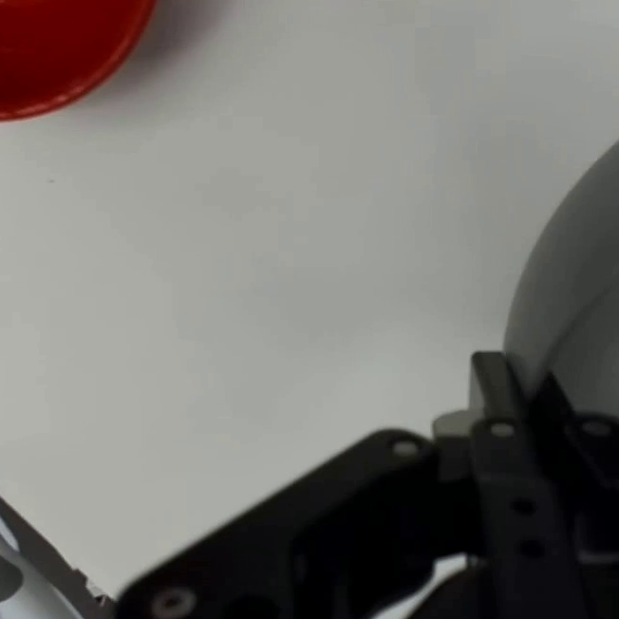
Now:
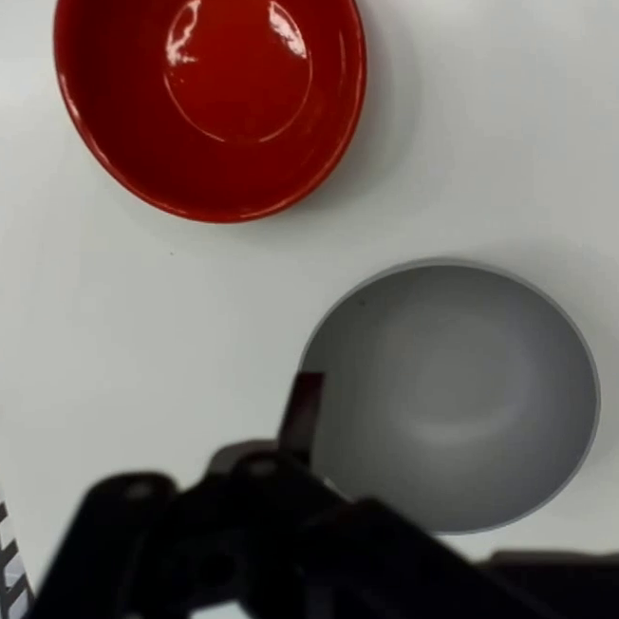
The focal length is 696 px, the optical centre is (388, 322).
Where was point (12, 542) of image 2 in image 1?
[71, 562]
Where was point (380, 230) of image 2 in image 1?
[282, 37]
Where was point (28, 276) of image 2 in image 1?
out of view
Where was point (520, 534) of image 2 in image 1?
hidden
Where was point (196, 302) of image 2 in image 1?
[112, 228]
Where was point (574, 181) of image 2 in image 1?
out of view
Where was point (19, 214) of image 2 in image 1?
out of view
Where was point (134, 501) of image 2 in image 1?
on the gripper
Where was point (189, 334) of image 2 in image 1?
[125, 270]
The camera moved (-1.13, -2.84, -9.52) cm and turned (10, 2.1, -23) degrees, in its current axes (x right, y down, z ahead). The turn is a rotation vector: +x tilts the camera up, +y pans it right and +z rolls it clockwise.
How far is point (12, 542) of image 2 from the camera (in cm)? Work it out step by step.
Same point in image 1: (71, 562)
Lens distortion: small
With the camera's turn undone = (71, 562) rotated by (-10, -2.1, 23) degrees = (-81, 545)
Parallax in x = -81 - 12 = -93 px
Pixels from centre = -81 - 388 = -469 px
Depth = (focal length * move right - pixels from centre * move ahead) / parallax = (696 * (-1.13) - (-469) * (-9.52)) / (-93) = (-786.48 - 4464.88) / (-93) = -5251.36 / (-93) = 56.5 cm
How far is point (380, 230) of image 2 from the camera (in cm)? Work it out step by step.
Same point in image 1: (282, 37)
Lens distortion: small
With the camera's turn undone = (282, 37) rotated by (-10, -2.1, 23) degrees = (354, 145)
Parallax in y = 145 - 230 = -85 px
Pixels from centre = 145 - 322 = -177 px
Depth = (focal length * move down - pixels from centre * move ahead) / parallax = (696 * (-2.84) - (-177) * (-9.52)) / (-85) = (-1976.64 - 1685.04) / (-85) = -3661.68 / (-85) = 43.1 cm
